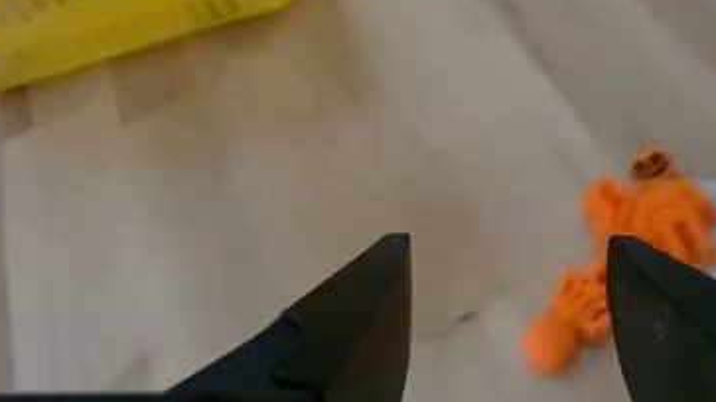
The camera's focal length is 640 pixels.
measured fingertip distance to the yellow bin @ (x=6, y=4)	0.197 m
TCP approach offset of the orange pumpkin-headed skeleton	0.041 m
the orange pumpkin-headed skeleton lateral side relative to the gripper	right
